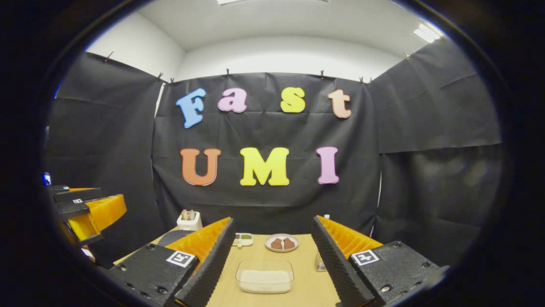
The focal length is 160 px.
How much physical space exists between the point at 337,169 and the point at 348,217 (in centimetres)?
46.7

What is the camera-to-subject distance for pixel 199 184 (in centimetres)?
102.1

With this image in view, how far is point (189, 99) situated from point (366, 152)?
1567mm

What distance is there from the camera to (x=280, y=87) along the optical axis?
4.031 ft

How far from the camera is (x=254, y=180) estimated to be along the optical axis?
1.110 meters

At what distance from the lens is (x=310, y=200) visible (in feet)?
3.557

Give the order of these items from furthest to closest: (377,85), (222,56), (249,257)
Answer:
(222,56) → (377,85) → (249,257)

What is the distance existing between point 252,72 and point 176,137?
0.909 metres

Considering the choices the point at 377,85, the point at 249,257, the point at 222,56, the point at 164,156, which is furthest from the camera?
the point at 222,56

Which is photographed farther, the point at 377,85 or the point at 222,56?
the point at 222,56

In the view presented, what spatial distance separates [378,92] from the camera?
44.10 inches

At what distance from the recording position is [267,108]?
1.190 m

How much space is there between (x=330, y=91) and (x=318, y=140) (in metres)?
0.577

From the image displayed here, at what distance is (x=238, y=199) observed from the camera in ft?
3.516

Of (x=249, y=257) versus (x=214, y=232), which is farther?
(x=249, y=257)

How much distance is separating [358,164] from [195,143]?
130.2 centimetres

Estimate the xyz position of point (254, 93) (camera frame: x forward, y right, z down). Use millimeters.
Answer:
(1191, -146, -565)

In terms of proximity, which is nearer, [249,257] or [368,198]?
[249,257]

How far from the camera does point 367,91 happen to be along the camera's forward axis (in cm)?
126.2

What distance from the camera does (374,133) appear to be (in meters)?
1.165

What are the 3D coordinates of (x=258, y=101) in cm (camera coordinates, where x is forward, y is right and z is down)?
(118.5, -11.1, -47.5)

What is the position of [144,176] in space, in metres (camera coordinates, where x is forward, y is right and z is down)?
(0.839, -0.954, 0.180)

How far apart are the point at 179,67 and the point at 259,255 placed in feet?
8.098
